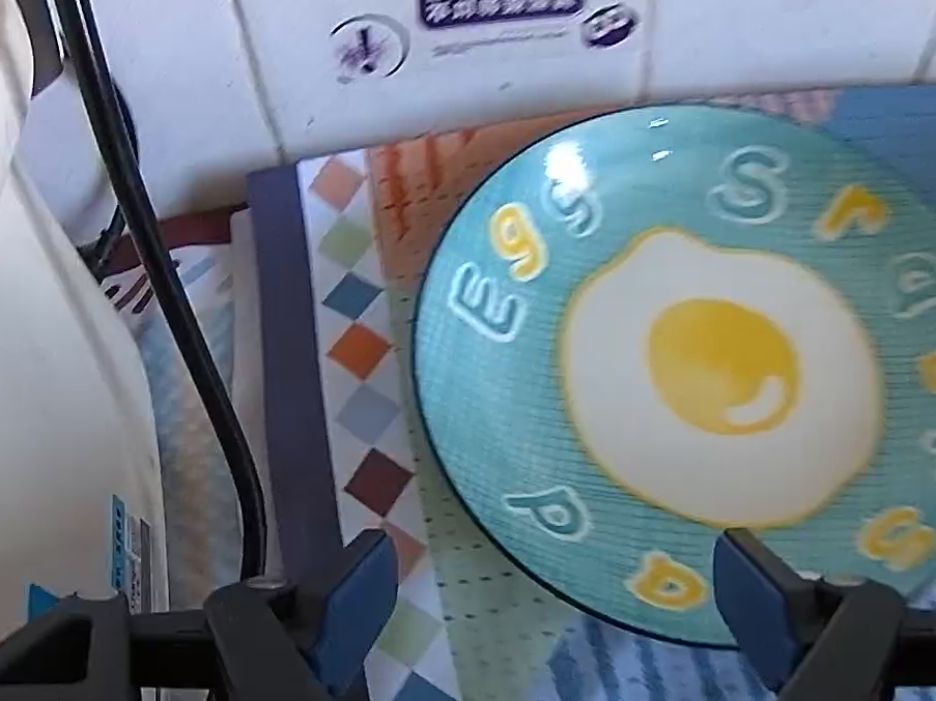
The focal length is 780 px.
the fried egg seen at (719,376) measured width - 11 centimeters
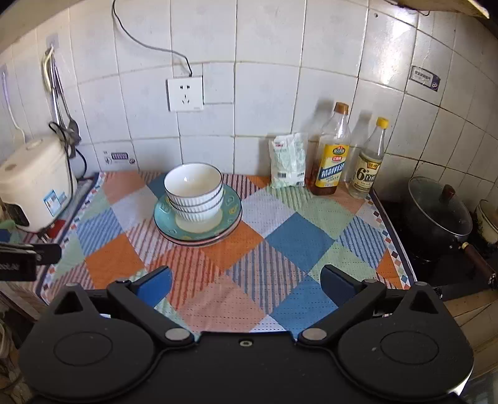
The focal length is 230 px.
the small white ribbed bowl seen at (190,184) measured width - 12 centimeters
